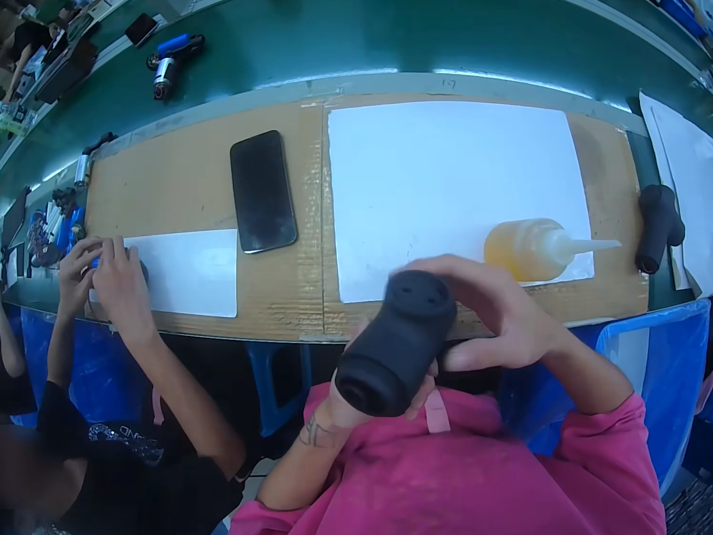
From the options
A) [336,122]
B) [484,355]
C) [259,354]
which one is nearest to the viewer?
[484,355]

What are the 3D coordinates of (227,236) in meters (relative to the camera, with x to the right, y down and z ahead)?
(-0.158, -0.038, 0.334)

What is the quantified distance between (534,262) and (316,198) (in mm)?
238

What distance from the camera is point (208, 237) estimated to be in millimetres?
336

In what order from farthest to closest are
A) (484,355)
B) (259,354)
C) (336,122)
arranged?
(259,354)
(336,122)
(484,355)

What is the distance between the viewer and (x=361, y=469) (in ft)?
0.979

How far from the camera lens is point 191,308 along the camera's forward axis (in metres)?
0.335

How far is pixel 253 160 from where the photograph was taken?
1.068ft

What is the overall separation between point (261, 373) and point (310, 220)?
43.8 cm

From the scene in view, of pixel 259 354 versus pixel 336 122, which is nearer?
pixel 336 122

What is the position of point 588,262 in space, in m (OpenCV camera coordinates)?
(0.296, -0.007, 0.289)

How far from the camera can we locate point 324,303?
0.324 meters

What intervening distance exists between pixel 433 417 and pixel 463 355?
24.4 centimetres

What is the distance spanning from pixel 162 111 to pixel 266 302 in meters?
0.404

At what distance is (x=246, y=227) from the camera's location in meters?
0.327

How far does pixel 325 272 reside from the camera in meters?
0.325

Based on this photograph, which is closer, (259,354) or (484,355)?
(484,355)

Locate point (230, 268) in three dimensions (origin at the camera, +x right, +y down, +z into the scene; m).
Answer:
(-0.153, 0.001, 0.334)

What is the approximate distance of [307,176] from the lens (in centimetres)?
32.8

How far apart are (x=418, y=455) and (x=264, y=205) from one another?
36.4 cm

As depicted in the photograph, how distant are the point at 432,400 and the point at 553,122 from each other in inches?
16.58

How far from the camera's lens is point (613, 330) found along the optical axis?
0.283 meters
